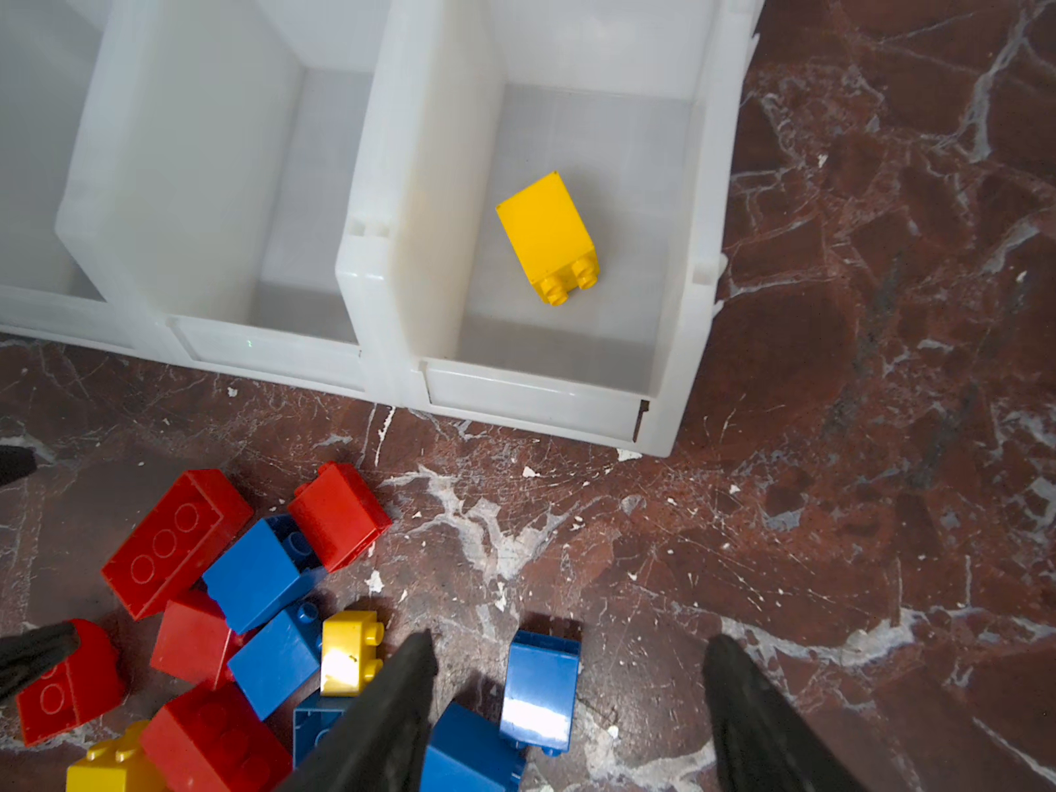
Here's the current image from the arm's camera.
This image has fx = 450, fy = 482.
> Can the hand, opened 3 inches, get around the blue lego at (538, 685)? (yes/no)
yes
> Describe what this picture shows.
A robot gripper's view of red, blue and yellow toy bricks on a reddish-brown marbled surface, near a white divided container with one brick inside.
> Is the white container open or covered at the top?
The white container is open at the top.
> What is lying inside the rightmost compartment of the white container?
A single yellow toy brick is in that compartment.
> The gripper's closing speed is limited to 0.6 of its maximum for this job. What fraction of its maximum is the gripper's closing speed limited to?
0.6 of its maximum
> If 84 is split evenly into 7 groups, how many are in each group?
There are 12 in each group.
